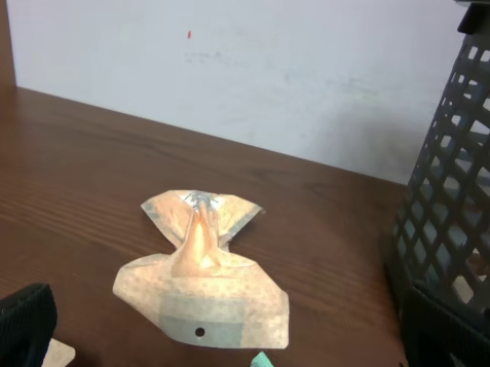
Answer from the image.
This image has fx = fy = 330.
(1) Sideways distance, fingertips to the twisted cream packet?
Solution: 0.4 inches to the left
(2) how far ahead of the gripper tips is the twisted cream packet along its axis
A) 9.0 inches
B) 5.1 inches
Solution: B) 5.1 inches
